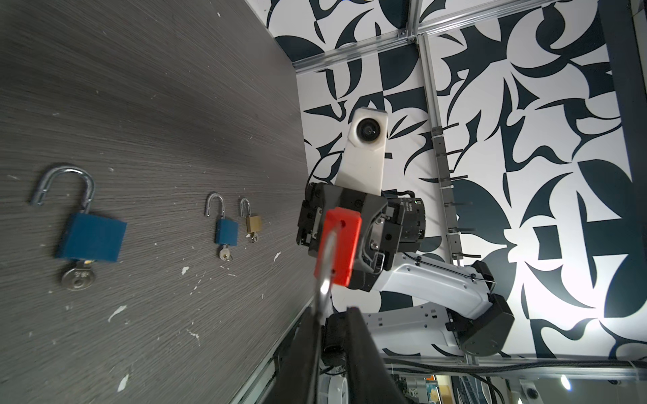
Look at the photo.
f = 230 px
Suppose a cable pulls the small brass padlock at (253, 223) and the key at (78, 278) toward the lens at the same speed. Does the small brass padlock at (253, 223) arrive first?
no

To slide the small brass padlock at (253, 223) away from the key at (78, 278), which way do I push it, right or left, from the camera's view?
right

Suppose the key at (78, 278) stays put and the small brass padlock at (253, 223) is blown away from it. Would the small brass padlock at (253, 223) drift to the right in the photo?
yes

